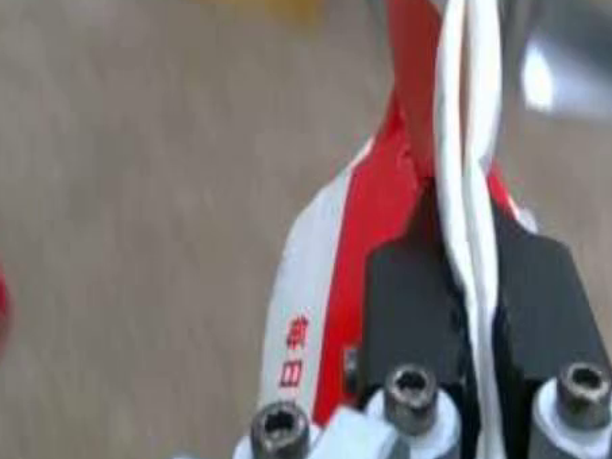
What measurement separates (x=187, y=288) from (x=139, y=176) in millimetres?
137

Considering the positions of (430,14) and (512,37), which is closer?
(430,14)

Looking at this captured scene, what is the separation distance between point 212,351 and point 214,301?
4.6cm

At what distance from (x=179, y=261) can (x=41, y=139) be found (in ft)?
0.614

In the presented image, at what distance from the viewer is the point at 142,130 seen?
0.709 metres

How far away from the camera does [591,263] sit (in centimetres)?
65.1

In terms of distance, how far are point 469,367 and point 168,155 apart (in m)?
0.612

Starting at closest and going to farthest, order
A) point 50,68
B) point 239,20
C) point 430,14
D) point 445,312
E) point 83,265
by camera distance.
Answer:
point 445,312
point 430,14
point 83,265
point 50,68
point 239,20

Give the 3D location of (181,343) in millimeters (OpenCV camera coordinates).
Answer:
(-92, 65, 515)

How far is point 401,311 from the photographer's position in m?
0.104

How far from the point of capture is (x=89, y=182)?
0.634 metres

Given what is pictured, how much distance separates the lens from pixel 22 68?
74.6 centimetres

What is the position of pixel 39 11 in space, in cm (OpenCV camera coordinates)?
(-31.9, -20.0, 84.7)

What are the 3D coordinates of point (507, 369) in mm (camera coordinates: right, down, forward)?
(30, 16, 95)

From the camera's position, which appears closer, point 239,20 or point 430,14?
point 430,14

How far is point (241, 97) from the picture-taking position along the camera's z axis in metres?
0.792

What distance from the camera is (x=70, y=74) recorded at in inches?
29.72

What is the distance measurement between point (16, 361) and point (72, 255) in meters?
0.097

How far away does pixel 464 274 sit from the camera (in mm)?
108

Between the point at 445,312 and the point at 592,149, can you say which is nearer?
the point at 445,312

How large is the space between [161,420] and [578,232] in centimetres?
46.4

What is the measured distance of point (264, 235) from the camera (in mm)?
618

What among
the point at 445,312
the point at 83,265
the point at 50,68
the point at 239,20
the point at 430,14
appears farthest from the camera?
the point at 239,20
